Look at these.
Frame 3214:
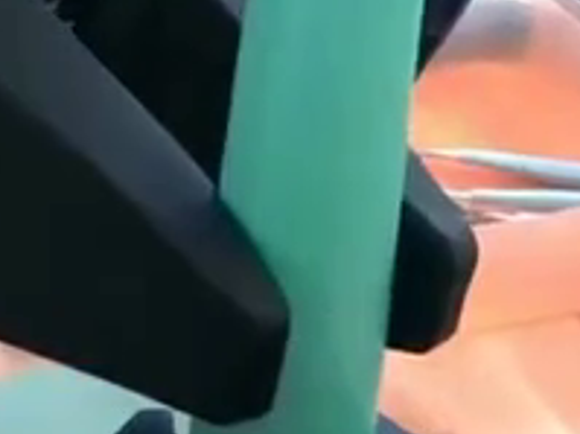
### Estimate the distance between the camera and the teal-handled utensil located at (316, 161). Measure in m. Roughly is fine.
0.08 m, roughly.

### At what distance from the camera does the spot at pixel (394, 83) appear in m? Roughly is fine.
It's roughly 0.08 m from the lens.

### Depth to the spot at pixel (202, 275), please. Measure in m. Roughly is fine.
Around 0.07 m.

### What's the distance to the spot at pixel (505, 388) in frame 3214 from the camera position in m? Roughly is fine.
About 0.41 m.

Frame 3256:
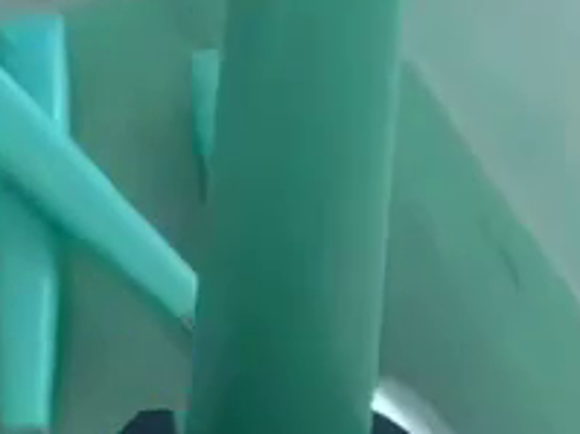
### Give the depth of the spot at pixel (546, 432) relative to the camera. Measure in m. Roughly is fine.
Somewhere near 0.20 m.

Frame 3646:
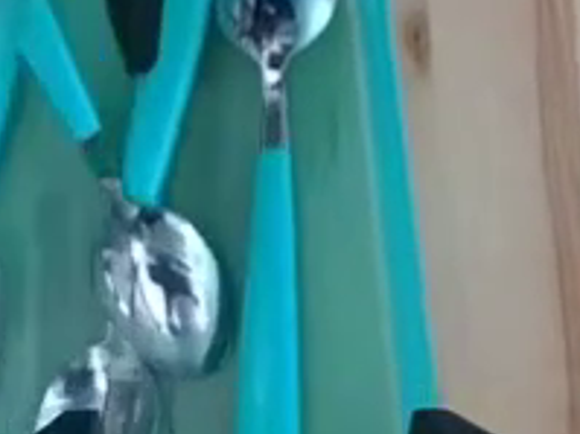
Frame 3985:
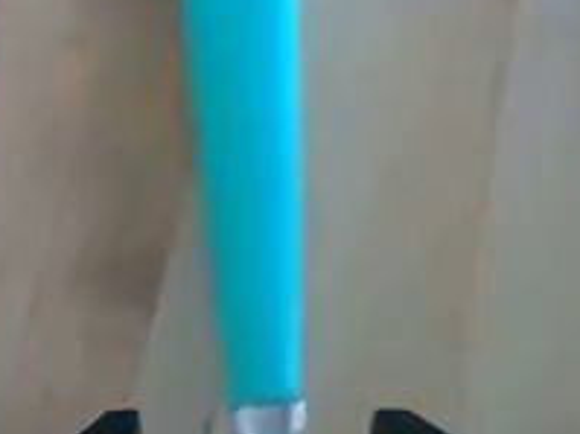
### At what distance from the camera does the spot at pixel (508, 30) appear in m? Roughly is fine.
Maybe 0.16 m.

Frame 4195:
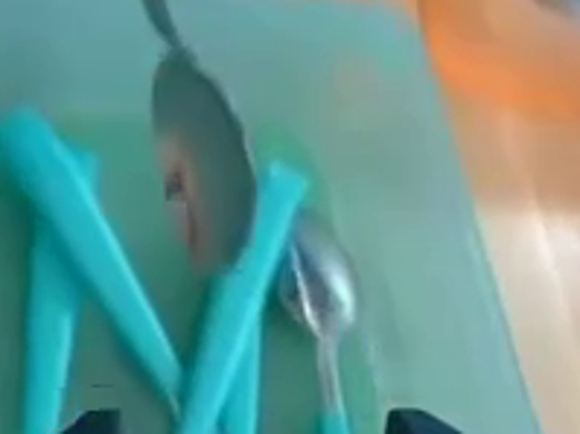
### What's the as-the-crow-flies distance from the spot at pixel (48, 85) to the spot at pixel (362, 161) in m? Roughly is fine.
They're about 0.13 m apart.

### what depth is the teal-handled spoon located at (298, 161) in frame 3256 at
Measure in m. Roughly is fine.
I'd say 0.08 m.

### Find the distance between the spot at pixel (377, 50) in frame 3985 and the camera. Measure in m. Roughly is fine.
I'd say 0.15 m.

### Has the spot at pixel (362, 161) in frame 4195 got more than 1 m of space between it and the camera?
nope

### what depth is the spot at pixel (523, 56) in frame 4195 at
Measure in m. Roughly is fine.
0.43 m from the camera.

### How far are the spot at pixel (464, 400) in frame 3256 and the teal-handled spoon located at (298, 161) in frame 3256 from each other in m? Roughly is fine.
Roughly 0.14 m.

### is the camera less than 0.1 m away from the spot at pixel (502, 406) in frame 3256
nope

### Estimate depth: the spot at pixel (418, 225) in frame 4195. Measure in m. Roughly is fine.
It's roughly 0.40 m from the lens.

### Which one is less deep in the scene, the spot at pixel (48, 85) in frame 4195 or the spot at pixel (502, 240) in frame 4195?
the spot at pixel (48, 85) in frame 4195

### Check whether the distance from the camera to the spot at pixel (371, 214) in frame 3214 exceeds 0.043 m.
yep

